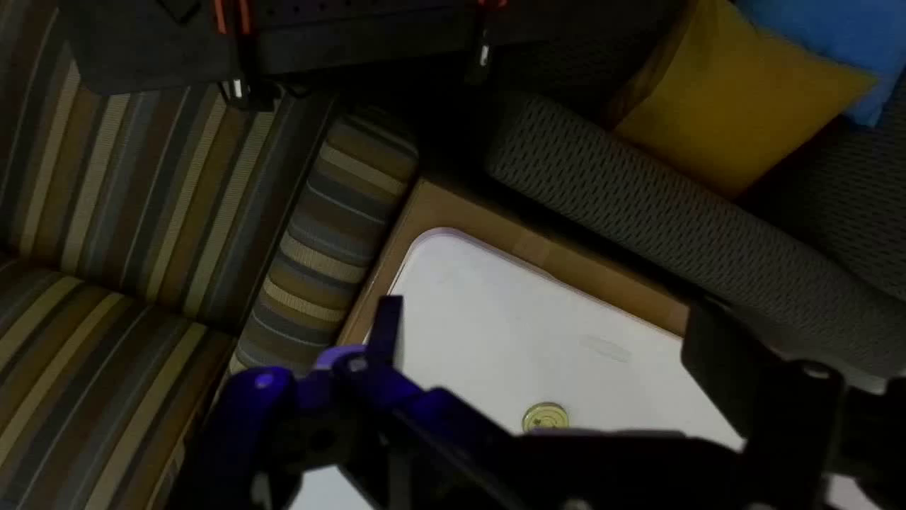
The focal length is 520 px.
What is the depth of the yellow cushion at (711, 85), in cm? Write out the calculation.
Actual size ≈ 25.9 cm
Edges: (654, 52), (805, 141)
Apparent size = √((805 - 654)² + (141 - 52)²) = 175 px
Depth = focal length · actual size / apparent size = 520 · 25.9 / 175 = 77.0 cm
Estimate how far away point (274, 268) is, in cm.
73.7
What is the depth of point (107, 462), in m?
0.72
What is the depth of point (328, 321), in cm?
74.6
